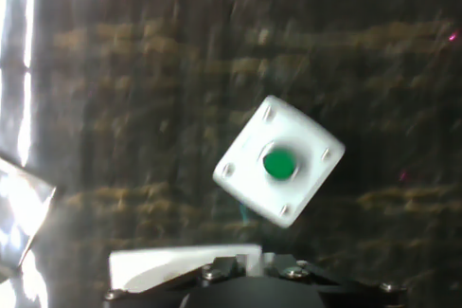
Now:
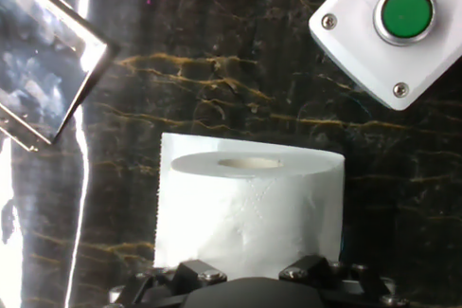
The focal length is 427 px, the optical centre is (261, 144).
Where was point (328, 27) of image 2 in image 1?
[228, 173]
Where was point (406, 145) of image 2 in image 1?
[307, 235]
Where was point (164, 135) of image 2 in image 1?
[112, 253]
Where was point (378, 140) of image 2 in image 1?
[285, 234]
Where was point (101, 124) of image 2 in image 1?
[57, 253]
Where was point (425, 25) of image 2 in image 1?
[293, 169]
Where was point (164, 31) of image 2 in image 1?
[103, 170]
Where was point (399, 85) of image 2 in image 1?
[286, 207]
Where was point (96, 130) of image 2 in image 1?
[52, 258]
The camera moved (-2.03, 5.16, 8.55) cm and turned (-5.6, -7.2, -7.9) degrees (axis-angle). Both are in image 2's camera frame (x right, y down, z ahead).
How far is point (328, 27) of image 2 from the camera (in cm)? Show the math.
In image 1: (228, 173)
Lens distortion: small
Corrected for the turn = (228, 173) rotated by (5.6, 7.2, 7.9) degrees = (281, 130)
Disparity in y = 130 - 27 = 103 px
Pixels from centre = 130 - 144 = -14 px
Depth = (focal length * move down - pixels from centre * move ahead) / disparity = (427 * 5.16 - (-14) * 8.55) / 103 = (2203.32 - (-119.7)) / 103 = 2323.02 / 103 = 22.6 cm
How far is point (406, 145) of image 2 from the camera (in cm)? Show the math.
In image 1: (307, 235)
Lens distortion: small
Corrected for the turn = (307, 235) rotated by (5.6, 7.2, 7.9) degrees = (351, 203)
Disparity in y = 203 - 145 = 58 px
Pixels from centre = 203 - 144 = 59 px
Depth = (focal length * move down - pixels from centre * move ahead) / disparity = (427 * 5.16 - 59 * 8.55) / 58 = (2203.32 - 504.45) / 58 = 1698.87 / 58 = 29.3 cm
